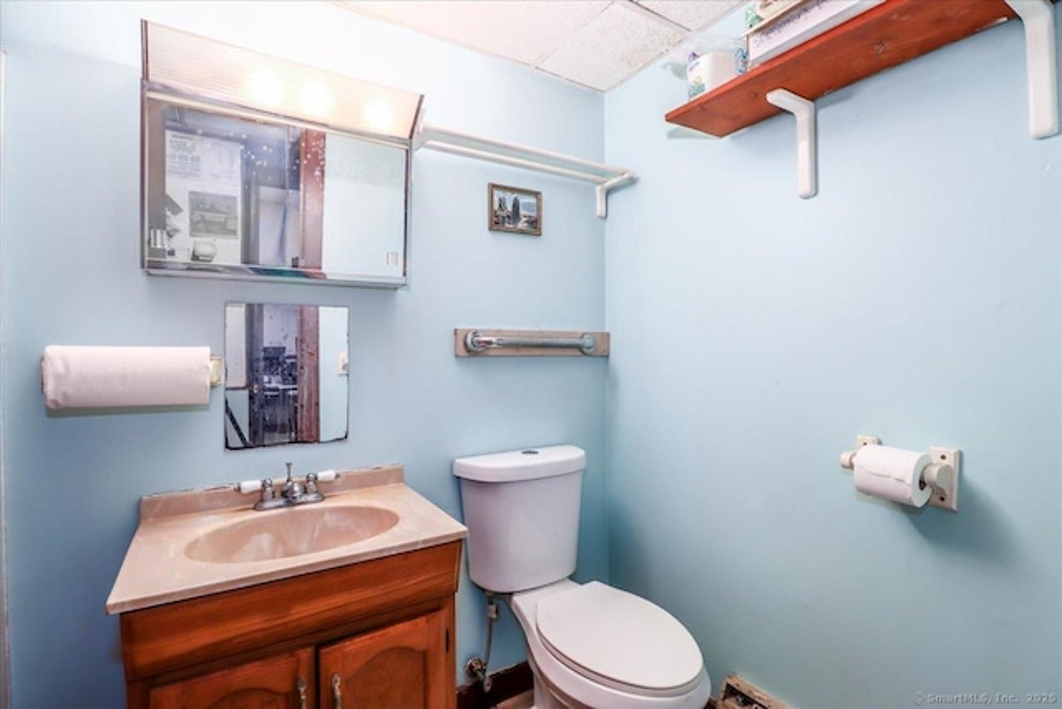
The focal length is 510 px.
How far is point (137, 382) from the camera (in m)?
1.117
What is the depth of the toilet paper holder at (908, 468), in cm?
106.8
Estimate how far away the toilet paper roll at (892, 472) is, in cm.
106.5
